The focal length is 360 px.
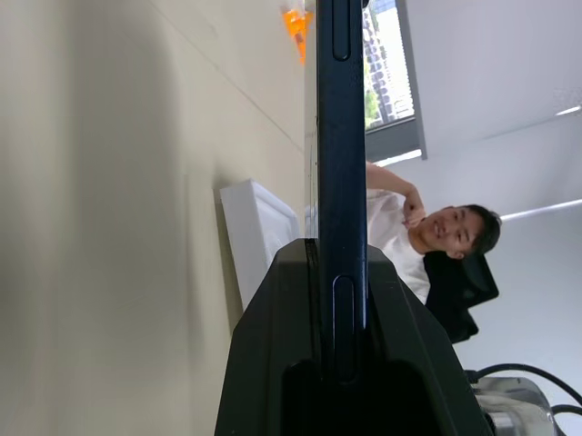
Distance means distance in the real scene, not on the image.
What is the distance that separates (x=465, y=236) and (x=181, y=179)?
0.91 m

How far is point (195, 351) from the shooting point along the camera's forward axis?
166 mm

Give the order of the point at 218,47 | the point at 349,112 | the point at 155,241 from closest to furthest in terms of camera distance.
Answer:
the point at 349,112, the point at 155,241, the point at 218,47

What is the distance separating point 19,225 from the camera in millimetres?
106

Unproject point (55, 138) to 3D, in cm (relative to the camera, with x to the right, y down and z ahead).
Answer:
(-8.5, -3.0, 12.5)

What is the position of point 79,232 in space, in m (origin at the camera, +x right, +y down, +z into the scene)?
(-0.076, 0.003, 0.125)

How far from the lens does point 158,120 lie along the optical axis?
0.598 ft

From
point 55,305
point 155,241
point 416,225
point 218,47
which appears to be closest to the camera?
point 55,305

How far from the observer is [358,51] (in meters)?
0.07

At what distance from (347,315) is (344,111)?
0.04 m

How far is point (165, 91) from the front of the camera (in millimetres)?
193

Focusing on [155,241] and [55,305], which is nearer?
[55,305]

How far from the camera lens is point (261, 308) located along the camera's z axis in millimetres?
70

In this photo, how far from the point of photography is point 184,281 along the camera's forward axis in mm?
171

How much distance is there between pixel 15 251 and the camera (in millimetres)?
104

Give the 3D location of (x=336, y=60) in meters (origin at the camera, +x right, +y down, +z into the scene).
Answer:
(0.008, -0.031, 0.068)

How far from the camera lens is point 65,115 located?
5.17 inches

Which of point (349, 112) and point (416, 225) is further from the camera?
point (416, 225)

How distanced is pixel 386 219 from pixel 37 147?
3.135 feet

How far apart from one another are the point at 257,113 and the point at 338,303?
0.906ft

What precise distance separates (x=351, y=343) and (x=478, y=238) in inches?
38.93

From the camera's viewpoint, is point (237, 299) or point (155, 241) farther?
point (237, 299)

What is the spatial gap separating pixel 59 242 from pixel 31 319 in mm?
26
